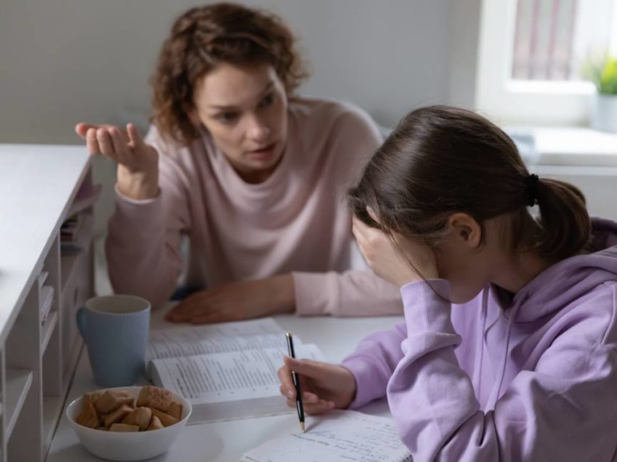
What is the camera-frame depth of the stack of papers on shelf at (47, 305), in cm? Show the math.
Opposite edges: (45, 285), (42, 325)
Actual size across the line of sight ≈ 4.7 cm
Size in the image = sqrt((45 - 42)^2 + (325 - 285)^2) = 40 px
Focal length ≈ 940 px
Depth = focal length * actual size / size in the image = 940 * 4.7 / 40 = 110.5 cm
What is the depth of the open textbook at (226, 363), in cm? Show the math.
Opposite edges: (148, 353), (287, 353)
Actual size across the line of sight ≈ 20.0 cm
Size in the image = 287 - 148 = 139 px
Depth = focal length * actual size / size in the image = 940 * 20.0 / 139 = 135.3 cm
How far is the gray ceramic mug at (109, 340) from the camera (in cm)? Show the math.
Opposite edges: (114, 294), (114, 387)
Actual size across the line of sight ≈ 12.7 cm
Size in the image = 387 - 294 = 93 px
Depth = focal length * actual size / size in the image = 940 * 12.7 / 93 = 128.4 cm
